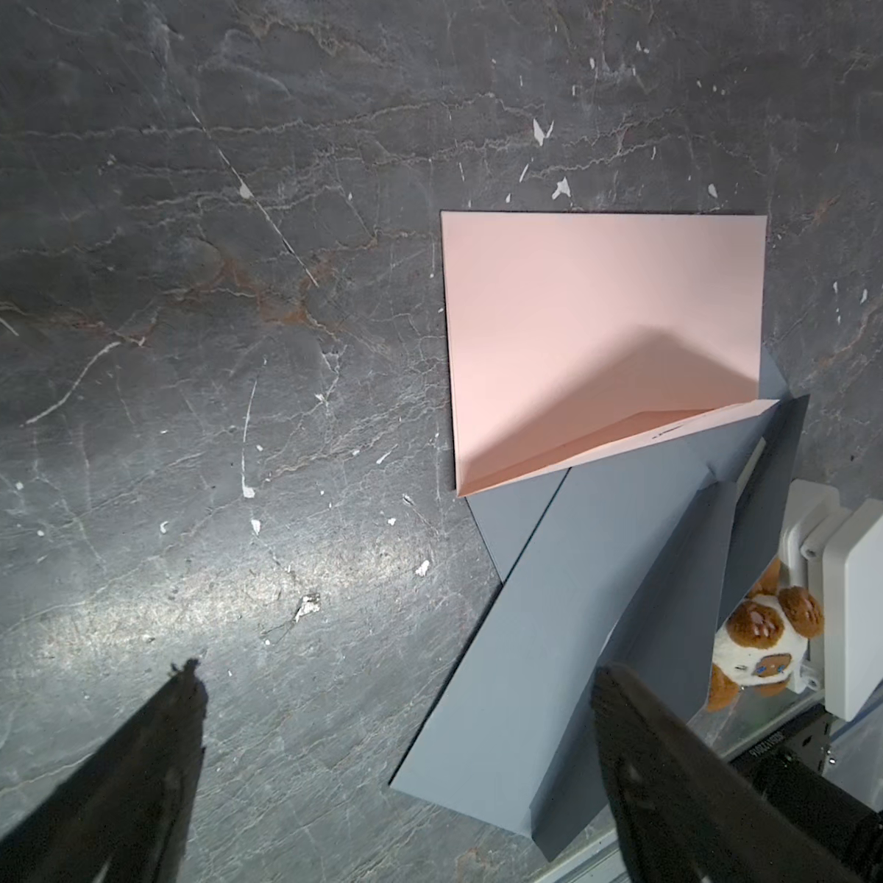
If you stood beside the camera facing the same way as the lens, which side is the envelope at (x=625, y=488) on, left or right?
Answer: right
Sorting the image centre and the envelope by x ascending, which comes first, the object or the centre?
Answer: the centre
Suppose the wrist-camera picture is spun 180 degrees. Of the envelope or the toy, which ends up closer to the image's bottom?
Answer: the envelope
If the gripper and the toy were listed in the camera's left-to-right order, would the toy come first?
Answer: no
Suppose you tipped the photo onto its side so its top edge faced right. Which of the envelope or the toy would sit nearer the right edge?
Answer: the envelope
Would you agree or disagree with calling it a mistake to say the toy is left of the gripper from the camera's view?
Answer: agree
